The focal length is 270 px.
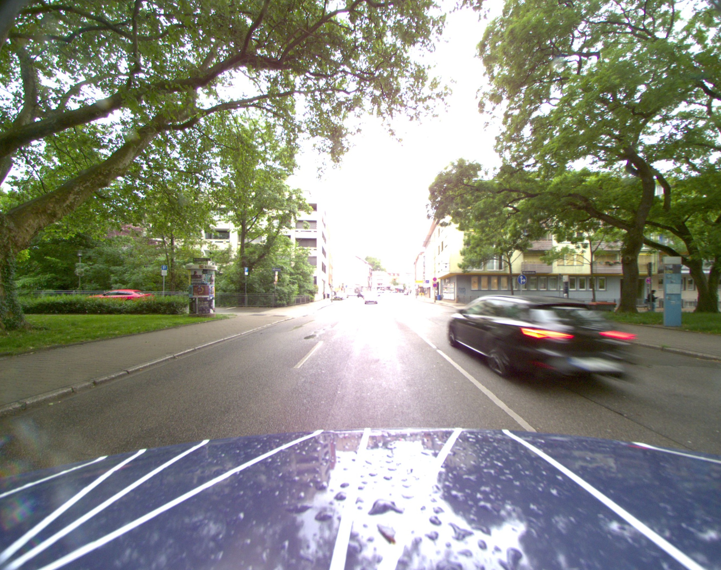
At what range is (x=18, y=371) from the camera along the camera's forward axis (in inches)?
219

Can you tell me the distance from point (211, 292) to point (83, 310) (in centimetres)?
871

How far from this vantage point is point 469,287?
112 feet

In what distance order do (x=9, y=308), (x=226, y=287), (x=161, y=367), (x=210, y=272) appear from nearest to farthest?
1. (x=161, y=367)
2. (x=9, y=308)
3. (x=210, y=272)
4. (x=226, y=287)

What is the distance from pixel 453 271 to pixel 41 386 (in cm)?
3340

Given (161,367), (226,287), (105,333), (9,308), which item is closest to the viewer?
(161,367)

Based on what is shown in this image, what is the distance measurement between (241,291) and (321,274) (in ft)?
80.5

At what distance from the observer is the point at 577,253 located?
28.4m

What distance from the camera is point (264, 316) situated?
58.2ft

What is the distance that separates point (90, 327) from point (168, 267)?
19.1m

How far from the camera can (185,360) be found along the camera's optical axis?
6993mm

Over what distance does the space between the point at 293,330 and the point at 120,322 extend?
766cm

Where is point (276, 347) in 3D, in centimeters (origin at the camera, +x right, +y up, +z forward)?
(-259, -194, 844)

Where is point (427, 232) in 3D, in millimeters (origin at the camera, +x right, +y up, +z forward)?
(16488, 12588, 65483)

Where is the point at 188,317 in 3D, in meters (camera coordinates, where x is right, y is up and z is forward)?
(-8.84, -1.72, 14.13)

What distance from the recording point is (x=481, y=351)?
5.33 meters

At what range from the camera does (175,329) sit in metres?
11.0

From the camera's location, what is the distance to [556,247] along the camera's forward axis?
27.4 metres

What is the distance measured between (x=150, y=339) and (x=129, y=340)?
52 cm

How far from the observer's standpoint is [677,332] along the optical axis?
380 inches

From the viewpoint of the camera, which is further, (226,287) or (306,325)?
(226,287)

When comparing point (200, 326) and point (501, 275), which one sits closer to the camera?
point (200, 326)
